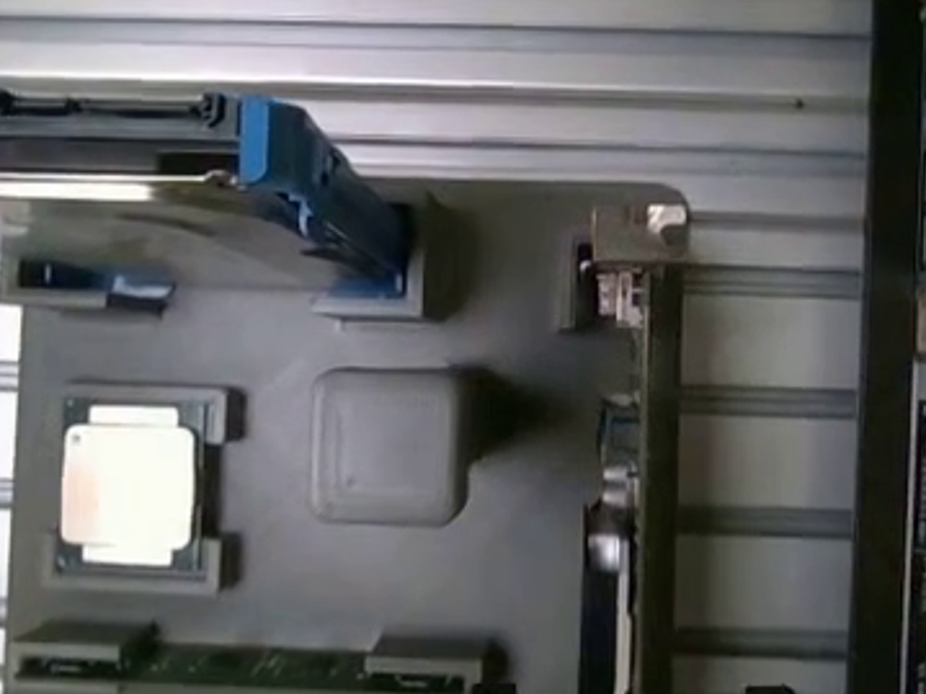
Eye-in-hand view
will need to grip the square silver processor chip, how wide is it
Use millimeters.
~42 millimetres

